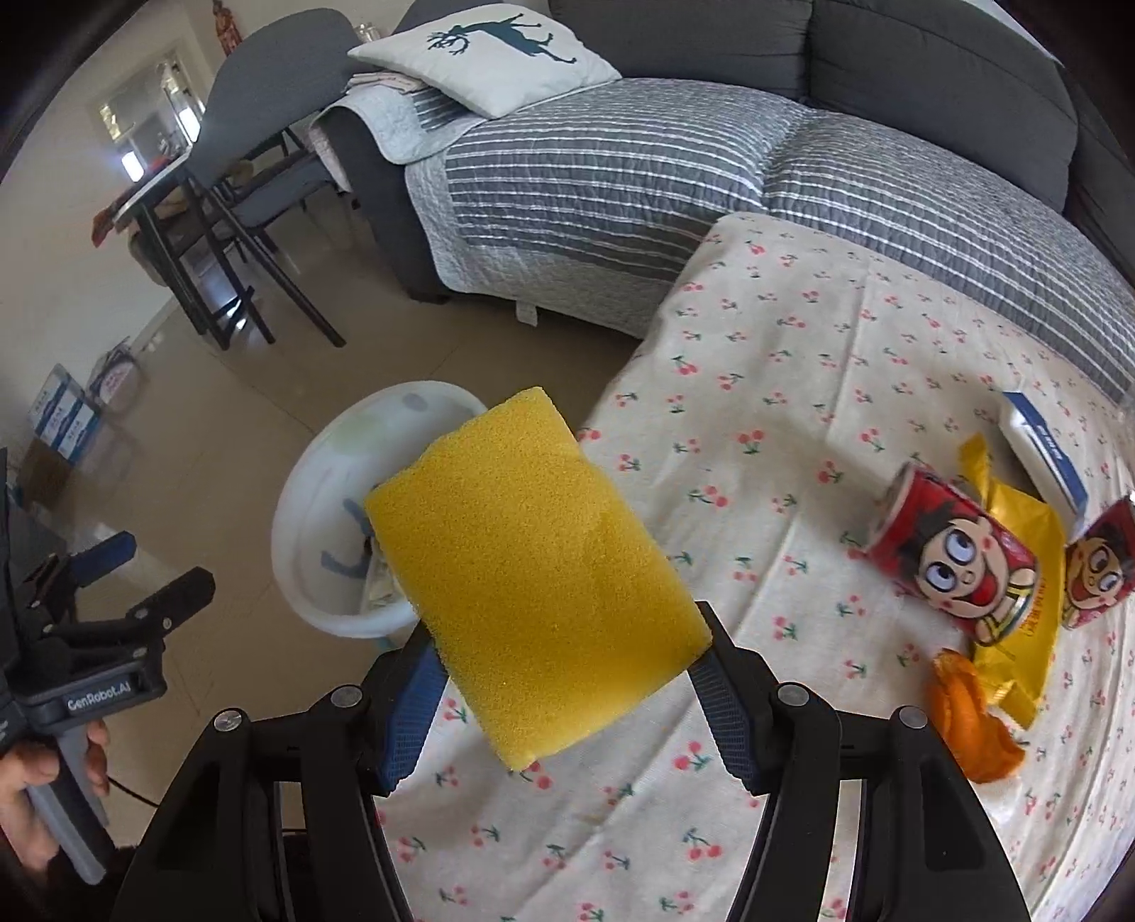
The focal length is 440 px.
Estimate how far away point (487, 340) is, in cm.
78.5
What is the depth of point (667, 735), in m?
0.157
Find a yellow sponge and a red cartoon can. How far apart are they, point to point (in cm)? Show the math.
Yellow sponge: at (557, 615), depth ~ 9.6 cm
Red cartoon can: at (931, 539), depth ~ 13.1 cm
Gap across the image ~ 14.8 cm
Depth gap = 13.1 - 9.6 = 3.5 cm
Total distance = sqrt(gap across the image**2 + depth gap**2) = sqrt(14.8**2 + 3.5**2) = 15.2 cm
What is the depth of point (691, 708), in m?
0.161
